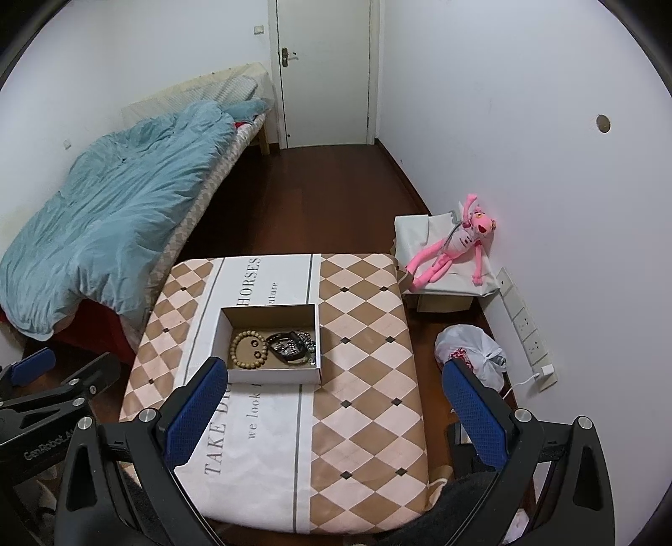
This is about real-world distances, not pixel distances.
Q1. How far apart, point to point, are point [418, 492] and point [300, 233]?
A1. Around 51.0 inches

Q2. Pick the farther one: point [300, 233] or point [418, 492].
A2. Point [300, 233]

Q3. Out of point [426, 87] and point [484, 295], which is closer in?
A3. Point [484, 295]

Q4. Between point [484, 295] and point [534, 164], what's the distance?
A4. Around 20.0 inches

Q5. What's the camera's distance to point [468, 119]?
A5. Around 31.3 inches

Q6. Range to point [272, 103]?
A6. Around 70.5 inches

